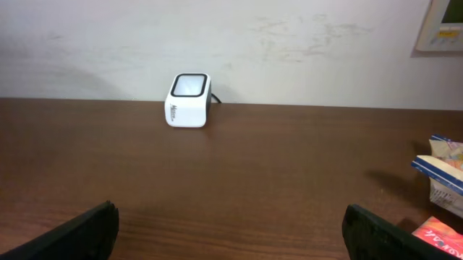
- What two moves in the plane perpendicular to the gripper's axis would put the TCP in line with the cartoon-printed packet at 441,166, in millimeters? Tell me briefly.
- Go 249 millimeters to the right and 82 millimeters down.
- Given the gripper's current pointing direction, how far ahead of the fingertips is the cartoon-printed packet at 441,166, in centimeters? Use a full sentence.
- Along the gripper's pointing direction, the cartoon-printed packet at 441,166 lies ahead of the fingertips by 16.1 centimeters.
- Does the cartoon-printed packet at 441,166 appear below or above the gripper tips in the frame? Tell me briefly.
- The cartoon-printed packet at 441,166 appears above the gripper tips in the frame.
